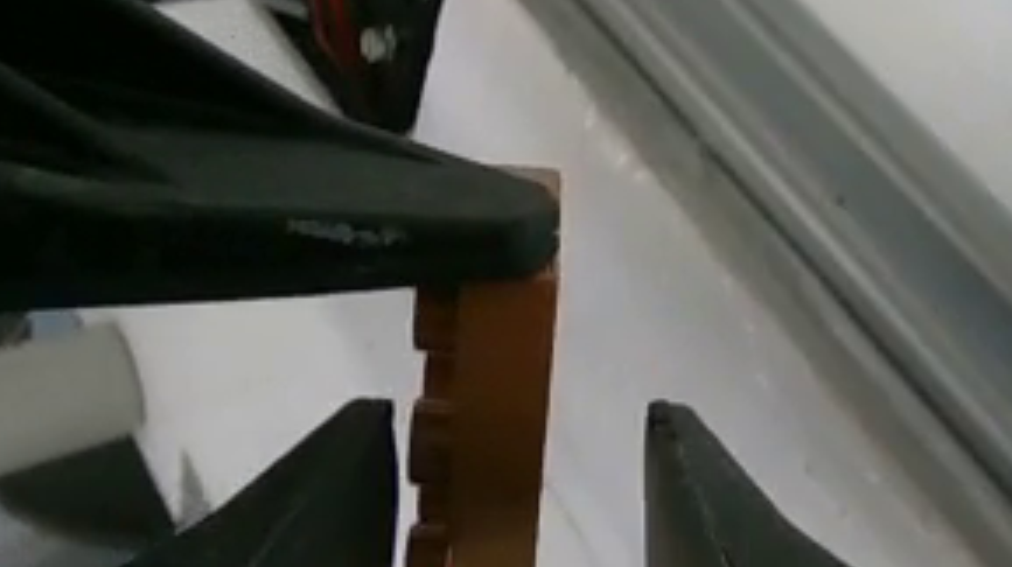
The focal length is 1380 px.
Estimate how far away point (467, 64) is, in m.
0.426
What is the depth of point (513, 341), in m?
0.135
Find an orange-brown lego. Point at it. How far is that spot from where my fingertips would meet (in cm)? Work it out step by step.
Where the fingertips would meet: pixel (516, 429), depth ≈ 14.9 cm
Orange-brown lego: pixel (481, 334), depth ≈ 13.5 cm
Forward = object depth - fingertip depth = 13.5 - 14.9 = -1.4 cm
Right of the fingertips ≈ -0.3 cm
Down from the fingertips ≈ -1.1 cm
Straight-line distance = √(forward² + right² + down²) = √((-1.4)² + (-0.3)² + (-1.1)²) = 1.8 cm
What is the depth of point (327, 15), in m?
0.490
